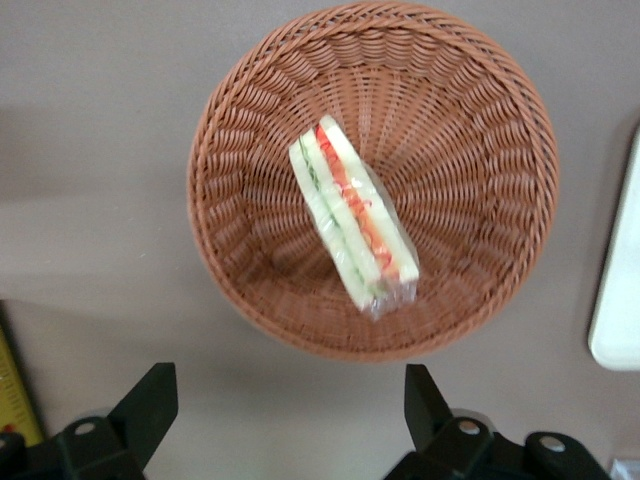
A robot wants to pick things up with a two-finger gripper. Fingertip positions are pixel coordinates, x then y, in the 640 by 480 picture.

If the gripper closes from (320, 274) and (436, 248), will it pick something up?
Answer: Yes

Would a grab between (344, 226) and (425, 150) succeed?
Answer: No

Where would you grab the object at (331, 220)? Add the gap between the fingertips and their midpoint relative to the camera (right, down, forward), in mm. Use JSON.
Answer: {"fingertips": [[325, 278], [418, 217]], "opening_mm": 80, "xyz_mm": [34, 3, 274]}

